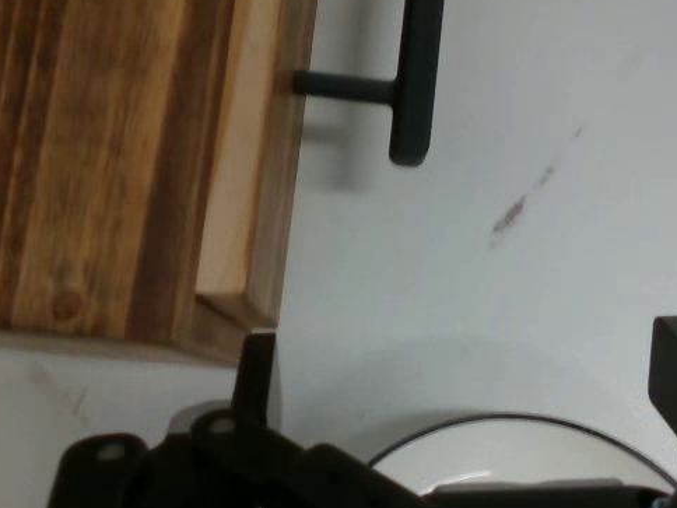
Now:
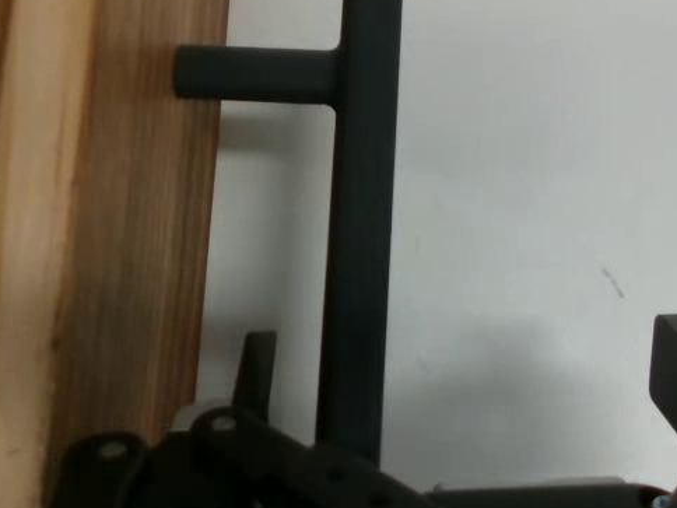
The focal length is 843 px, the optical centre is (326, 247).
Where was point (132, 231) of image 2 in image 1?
out of view
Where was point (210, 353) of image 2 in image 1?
[318, 17]
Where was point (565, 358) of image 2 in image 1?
[544, 30]
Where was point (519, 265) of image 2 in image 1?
out of view
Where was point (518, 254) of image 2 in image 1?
out of view
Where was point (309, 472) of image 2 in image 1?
on the gripper
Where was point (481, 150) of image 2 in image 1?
out of view
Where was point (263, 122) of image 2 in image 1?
out of view
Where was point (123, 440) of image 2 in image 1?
on the gripper
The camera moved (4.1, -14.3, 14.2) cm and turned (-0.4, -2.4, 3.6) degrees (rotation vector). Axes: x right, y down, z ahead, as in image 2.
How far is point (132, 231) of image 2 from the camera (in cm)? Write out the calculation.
Match in image 1: out of view, so can't triangulate
Estimated depth: about 18.3 cm
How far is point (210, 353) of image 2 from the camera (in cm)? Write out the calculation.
Match in image 1: (318, 17)
Lens distortion: small
With the camera's turn undone = (318, 17) rotated by (0.4, 2.4, -3.6) degrees = (339, 10)
Shift in y = 10 - 353 = -343 px
Pixels from centre = 10 - 247 = -237 px
Depth = (focal length * move down - pixels from centre * move ahead) / shift = (843 * (-14.3) - (-237) * 14.2) / (-343) = (-12054.9 - (-3365.4)) / (-343) = -8689.5 / (-343) = 25.3 cm
